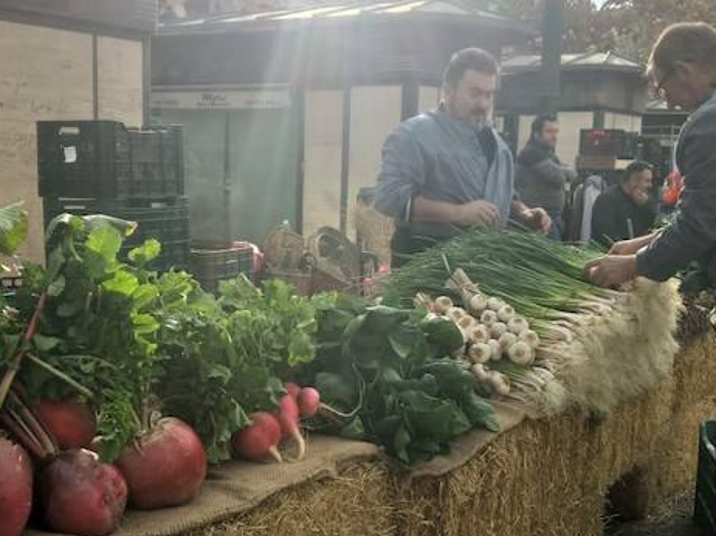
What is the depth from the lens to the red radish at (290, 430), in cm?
298.6
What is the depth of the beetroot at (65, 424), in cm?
236.9
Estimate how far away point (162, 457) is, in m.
2.459
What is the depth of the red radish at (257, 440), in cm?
284.8
